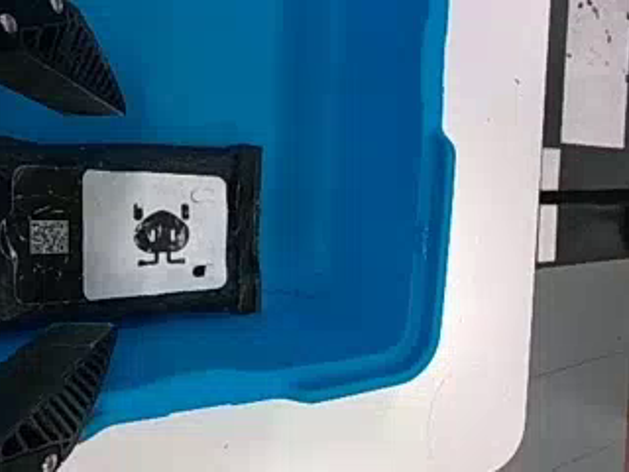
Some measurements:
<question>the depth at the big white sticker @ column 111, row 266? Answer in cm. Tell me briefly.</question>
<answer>Estimated at 17.7 centimetres.</answer>
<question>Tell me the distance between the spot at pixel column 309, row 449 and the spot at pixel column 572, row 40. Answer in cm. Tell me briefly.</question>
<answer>Roughly 183.4 centimetres in a straight line.</answer>
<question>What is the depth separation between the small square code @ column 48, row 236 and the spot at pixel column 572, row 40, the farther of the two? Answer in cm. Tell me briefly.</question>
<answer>Roughly 144.4 centimetres.</answer>
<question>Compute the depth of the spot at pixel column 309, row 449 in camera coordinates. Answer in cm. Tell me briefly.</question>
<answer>27.8 centimetres or so.</answer>
